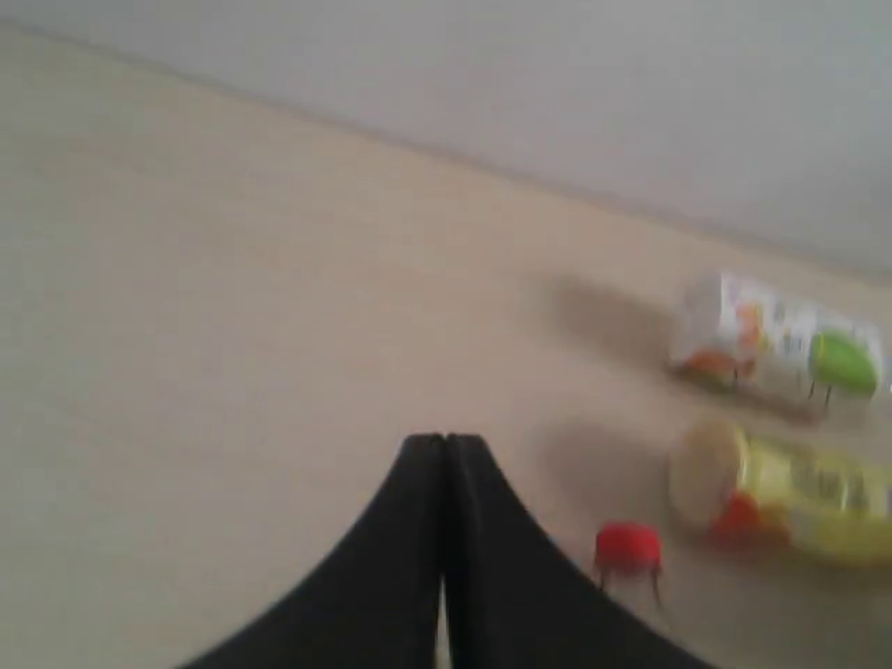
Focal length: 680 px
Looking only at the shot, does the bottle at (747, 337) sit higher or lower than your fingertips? higher
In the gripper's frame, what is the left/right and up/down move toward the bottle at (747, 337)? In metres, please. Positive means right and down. [0.183, 0.094]
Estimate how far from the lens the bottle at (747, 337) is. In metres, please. 0.418
